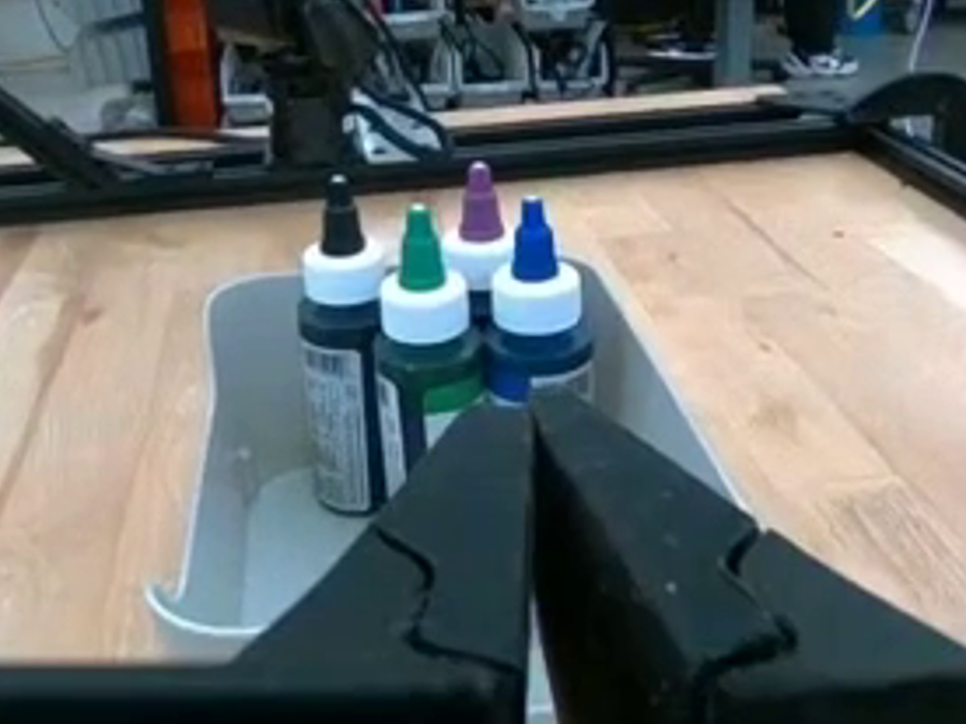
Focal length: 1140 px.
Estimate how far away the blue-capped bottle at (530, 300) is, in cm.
35.4
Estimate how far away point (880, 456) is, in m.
0.423
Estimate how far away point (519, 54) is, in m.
2.282
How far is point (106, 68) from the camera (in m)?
2.730
